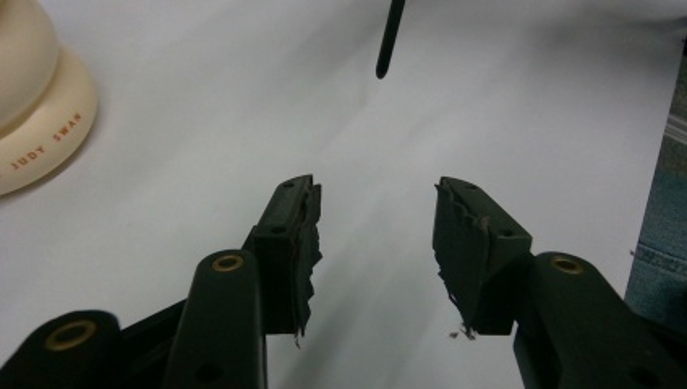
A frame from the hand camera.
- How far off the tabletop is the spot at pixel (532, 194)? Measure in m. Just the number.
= 0.000
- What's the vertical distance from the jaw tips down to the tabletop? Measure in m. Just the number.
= 0.058
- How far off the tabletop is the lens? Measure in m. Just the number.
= 0.160
